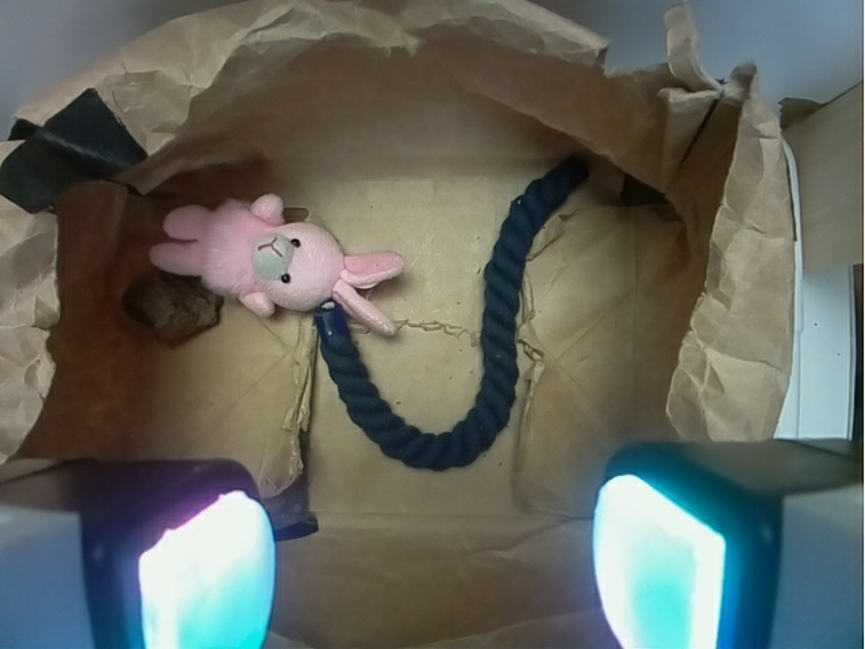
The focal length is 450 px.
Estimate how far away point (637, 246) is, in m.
0.207
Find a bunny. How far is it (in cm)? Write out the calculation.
Pixel: (250, 256)
Edges: (173, 211), (376, 307)
Apparent span = √((376 − 173)² + (307 − 211)²) = 225 px
Physical span ≈ 9.7 cm
Distance = focal length × physical span / apparent span = 450 × 9.7 / 225 = 19.4 cm
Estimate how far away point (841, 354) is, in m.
0.212
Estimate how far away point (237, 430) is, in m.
0.219
